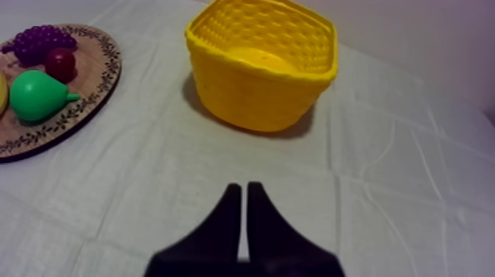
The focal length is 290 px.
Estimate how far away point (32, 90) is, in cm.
25.3
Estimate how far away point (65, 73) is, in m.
0.323
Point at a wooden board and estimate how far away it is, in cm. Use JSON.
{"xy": [24, 139], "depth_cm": 25.4}
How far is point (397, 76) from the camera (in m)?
0.578
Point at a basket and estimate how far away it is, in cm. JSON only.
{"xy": [261, 41], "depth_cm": 46.8}
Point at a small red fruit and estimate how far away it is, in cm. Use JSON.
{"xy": [60, 59], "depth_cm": 31.2}
